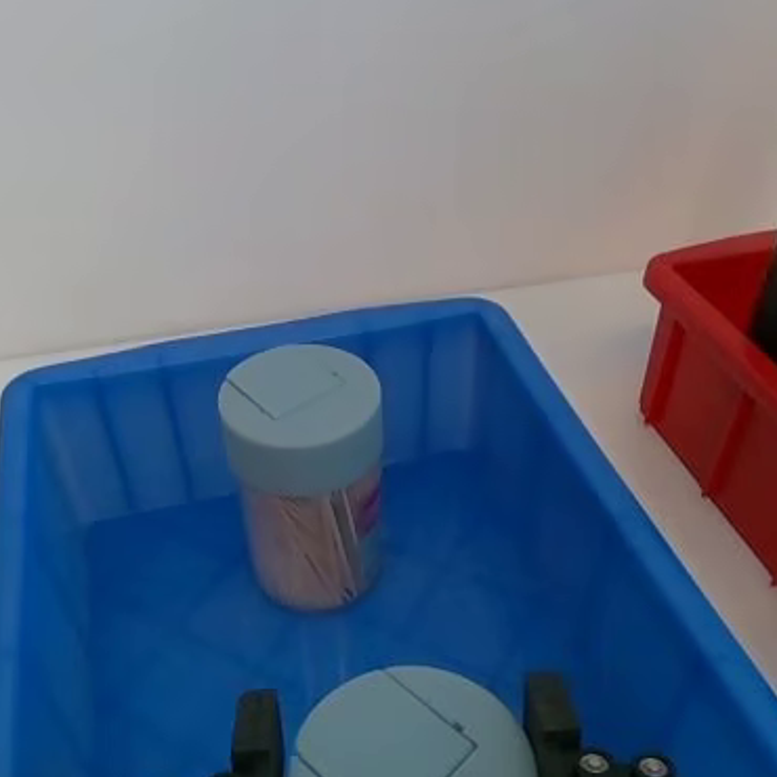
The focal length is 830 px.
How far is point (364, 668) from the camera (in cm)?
26.7
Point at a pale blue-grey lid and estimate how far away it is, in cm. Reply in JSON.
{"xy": [303, 421], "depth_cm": 23.0}
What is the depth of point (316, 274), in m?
0.407
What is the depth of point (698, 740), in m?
0.198
